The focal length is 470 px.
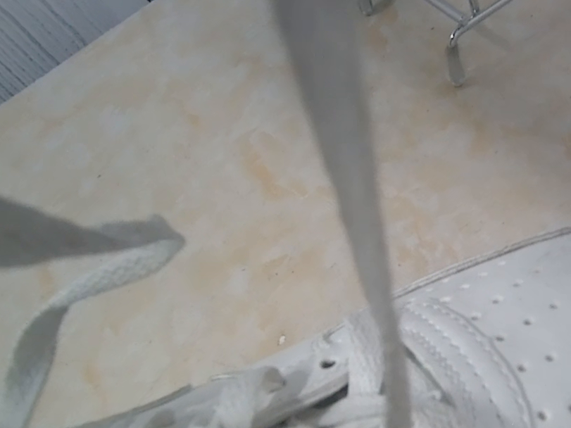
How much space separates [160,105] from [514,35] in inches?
9.89

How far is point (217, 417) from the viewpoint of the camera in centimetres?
9.8

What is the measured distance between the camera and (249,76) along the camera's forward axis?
1.204 feet

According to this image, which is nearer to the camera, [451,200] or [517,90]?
[451,200]

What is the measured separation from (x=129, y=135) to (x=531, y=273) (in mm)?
332

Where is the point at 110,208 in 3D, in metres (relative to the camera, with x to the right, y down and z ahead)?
(-0.103, 0.001, 0.343)

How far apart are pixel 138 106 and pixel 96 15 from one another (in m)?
0.22

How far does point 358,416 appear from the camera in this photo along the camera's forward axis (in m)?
0.09

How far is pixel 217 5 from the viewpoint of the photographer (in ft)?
1.52

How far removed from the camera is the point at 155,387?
229 millimetres

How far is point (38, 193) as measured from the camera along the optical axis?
15.77 inches

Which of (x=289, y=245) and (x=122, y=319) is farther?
(x=122, y=319)

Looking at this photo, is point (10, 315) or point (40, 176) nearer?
point (10, 315)

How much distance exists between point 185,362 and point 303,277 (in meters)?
0.07

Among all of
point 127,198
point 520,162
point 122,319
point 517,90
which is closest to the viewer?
point 520,162

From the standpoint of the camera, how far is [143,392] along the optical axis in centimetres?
23.1

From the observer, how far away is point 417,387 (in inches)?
3.78

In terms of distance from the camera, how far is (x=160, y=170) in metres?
0.34

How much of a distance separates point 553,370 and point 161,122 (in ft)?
1.10

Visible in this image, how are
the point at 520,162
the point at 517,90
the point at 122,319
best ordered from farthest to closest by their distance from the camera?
the point at 122,319, the point at 517,90, the point at 520,162

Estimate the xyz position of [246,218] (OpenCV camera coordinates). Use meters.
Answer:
(-0.019, 0.005, 0.273)

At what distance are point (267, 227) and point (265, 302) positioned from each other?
45 millimetres

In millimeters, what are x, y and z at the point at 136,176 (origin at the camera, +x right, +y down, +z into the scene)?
(-89, -18, 354)
